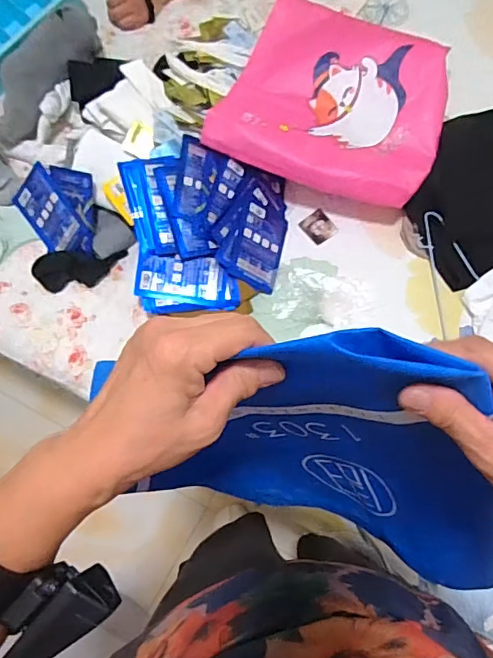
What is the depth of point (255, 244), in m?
0.96
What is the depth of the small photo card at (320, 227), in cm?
101.0
